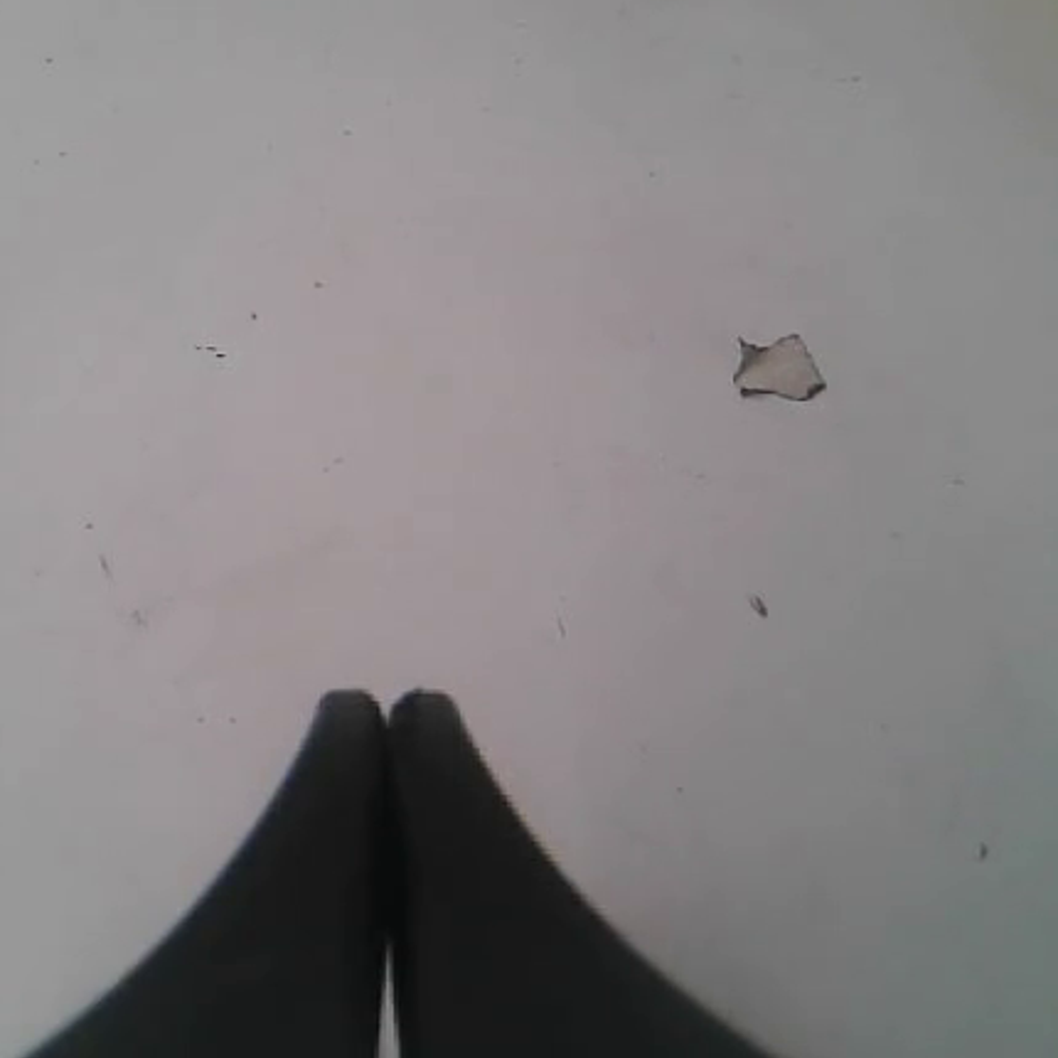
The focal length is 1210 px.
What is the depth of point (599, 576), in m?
0.258
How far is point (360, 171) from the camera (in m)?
0.355
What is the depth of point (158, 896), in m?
0.218
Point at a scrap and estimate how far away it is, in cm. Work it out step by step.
Position in the image: (778, 370)
Opposite edges: (736, 367), (818, 367)
Size in pixels = 818 − 736 = 82 px
Real size ≈ 1.9 cm
Depth = focal length × real size ÷ size in pixels = 1210 × 1.9 ÷ 82 = 28.0 cm
